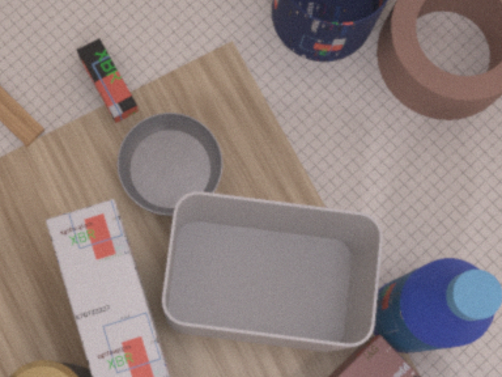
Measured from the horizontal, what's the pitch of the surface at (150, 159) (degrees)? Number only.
0
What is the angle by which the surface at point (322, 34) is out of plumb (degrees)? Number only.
0
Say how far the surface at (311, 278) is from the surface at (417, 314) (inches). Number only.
5
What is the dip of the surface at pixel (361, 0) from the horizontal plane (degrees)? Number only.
0
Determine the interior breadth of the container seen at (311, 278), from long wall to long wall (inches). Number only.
3
